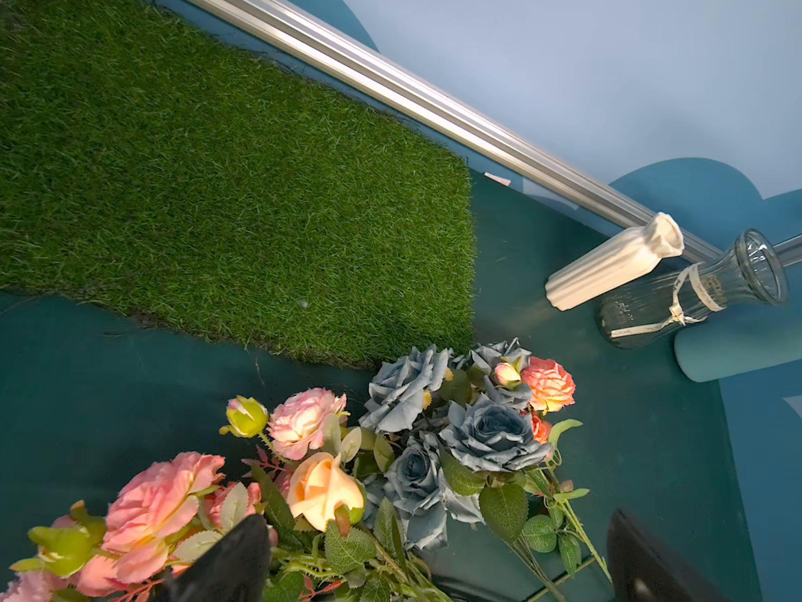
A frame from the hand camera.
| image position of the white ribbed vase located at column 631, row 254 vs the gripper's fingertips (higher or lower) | Higher. |
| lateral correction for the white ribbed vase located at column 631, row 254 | Right. |
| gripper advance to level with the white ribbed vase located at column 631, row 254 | 13 in. |
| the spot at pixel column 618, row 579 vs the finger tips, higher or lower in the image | Lower. |
